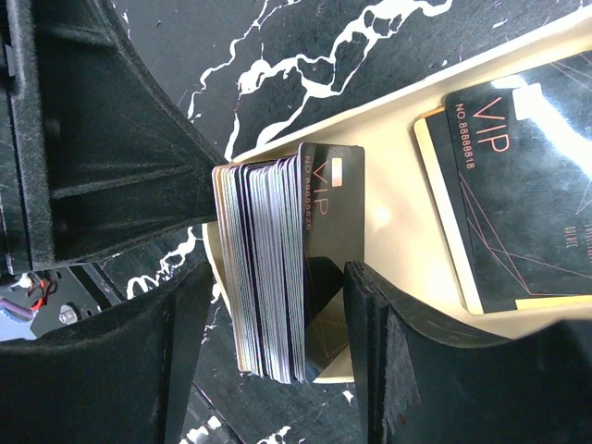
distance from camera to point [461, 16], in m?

0.138 metres

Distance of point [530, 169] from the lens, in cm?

13.2 centimetres

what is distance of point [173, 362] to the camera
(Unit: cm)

9.5 centimetres

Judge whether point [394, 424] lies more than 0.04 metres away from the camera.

yes

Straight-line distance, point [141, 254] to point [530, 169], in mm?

226 millimetres

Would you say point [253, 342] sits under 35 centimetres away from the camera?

yes

